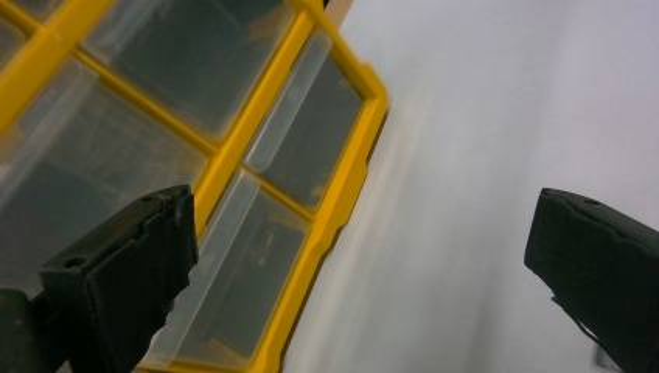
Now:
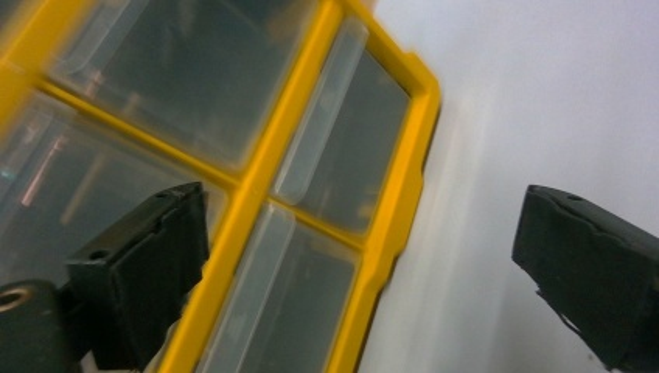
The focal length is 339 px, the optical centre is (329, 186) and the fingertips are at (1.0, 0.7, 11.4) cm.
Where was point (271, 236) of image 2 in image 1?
[239, 197]
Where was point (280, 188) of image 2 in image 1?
[249, 159]
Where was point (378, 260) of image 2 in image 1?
[324, 230]
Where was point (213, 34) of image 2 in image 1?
[206, 28]
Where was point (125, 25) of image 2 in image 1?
[144, 14]
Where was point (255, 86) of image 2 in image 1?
[236, 74]
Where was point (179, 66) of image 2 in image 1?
[179, 51]
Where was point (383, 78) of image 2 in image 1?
[341, 82]
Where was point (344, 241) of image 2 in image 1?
[297, 211]
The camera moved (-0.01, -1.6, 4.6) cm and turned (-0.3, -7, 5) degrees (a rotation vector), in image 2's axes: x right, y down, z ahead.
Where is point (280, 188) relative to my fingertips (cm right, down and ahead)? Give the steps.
In image 1: (249, 159)
Lens distortion: small
With the camera's turn undone = (249, 159) rotated by (0.3, 7, -5) degrees = (290, 163)
Shift in y = 163 - 188 = -25 px
Pixels from centre = 163 - 186 = -23 px
Depth = (focal length * move down - pixels from centre * move ahead) / shift = (339 * (-1.6) - (-23) * 4.6) / (-25) = (-542.4 - (-105.8)) / (-25) = -436.6 / (-25) = 17.5 cm
Right of the camera = (x - centre x) * depth / focal length = (280 - 329) * 17.5 / 339 = -2.5 cm
Down from the camera = (y - centre y) * depth / focal length = (188 - 186) * 17.5 / 339 = 0.1 cm
Offset = (right, down, depth) - fingertips = (-2.5, 0.1, 17.5) - (1.0, 0.7, 11.4) = (-3.5, -0.6, 6.1) cm
Between the fingers? no
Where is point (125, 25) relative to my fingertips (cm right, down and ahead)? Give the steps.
In image 1: (144, 14)
Lens distortion: small
With the camera's turn undone = (144, 14) rotated by (0.3, 7, -5) degrees = (181, 36)
Shift in x = 181 - 125 = 56 px
Pixels from centre = 181 - 329 = -148 px
Depth = (focal length * move right - pixels from centre * move ahead) / shift = (339 * (-0.01) - (-148) * 4.6) / 56 = (-3.39 - (-680.8)) / 56 = 677.41 / 56 = 12.1 cm
Right of the camera = (x - centre x) * depth / focal length = (125 - 329) * 12.1 / 339 = -7.3 cm
Down from the camera = (y - centre y) * depth / focal length = (25 - 186) * 12.1 / 339 = -5.7 cm
Offset = (right, down, depth) - fingertips = (-7.3, -5.7, 12.1) - (1.0, 0.7, 11.4) = (-8.3, -6.4, 0.7) cm
Between the fingers? no
